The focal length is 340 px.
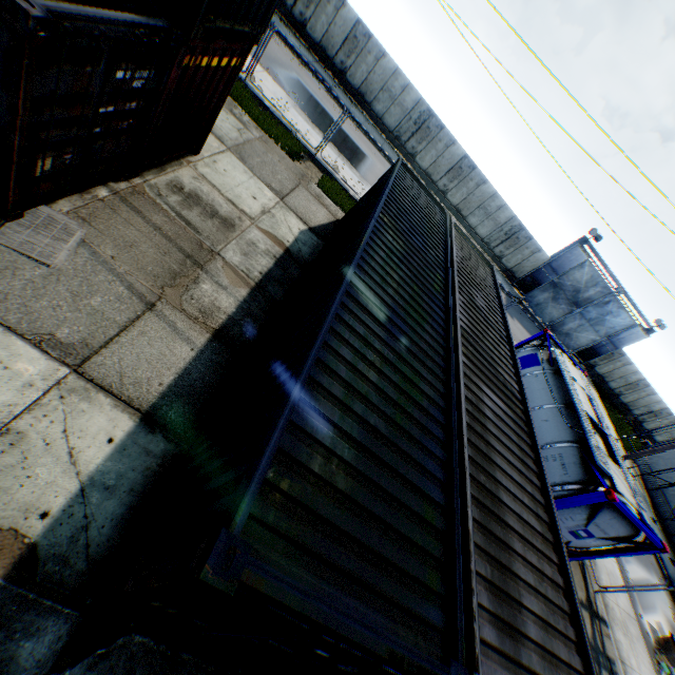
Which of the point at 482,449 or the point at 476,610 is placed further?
the point at 482,449

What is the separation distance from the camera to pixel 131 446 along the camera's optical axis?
4.73 metres

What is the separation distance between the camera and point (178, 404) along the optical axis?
5.45 m

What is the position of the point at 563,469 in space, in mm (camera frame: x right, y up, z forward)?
(6342, -3710, 9461)

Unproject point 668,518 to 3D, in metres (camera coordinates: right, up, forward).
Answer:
(20.57, -11.25, 21.00)

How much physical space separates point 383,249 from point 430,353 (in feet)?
7.54

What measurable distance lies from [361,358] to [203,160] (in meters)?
7.90

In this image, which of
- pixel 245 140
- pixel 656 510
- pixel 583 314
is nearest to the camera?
pixel 245 140

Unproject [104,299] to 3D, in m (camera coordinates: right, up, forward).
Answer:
(-3.79, 0.63, 5.50)

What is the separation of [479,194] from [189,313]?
2604cm

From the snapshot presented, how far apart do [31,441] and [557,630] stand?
22.7 ft

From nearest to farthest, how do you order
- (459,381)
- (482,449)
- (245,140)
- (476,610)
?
(476,610) → (482,449) → (459,381) → (245,140)

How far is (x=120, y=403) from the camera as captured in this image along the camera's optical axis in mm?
4906

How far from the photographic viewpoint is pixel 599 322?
97.6 feet

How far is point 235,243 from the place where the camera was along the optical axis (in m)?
8.30

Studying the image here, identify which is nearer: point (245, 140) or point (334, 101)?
point (245, 140)

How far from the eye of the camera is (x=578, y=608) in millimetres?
4621

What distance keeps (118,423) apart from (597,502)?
10.6 meters

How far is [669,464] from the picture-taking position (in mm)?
25047

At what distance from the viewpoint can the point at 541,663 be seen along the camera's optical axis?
12.3 feet

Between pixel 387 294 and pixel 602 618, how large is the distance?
13.8 meters

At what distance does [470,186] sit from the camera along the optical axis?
2570cm

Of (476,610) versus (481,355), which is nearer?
(476,610)
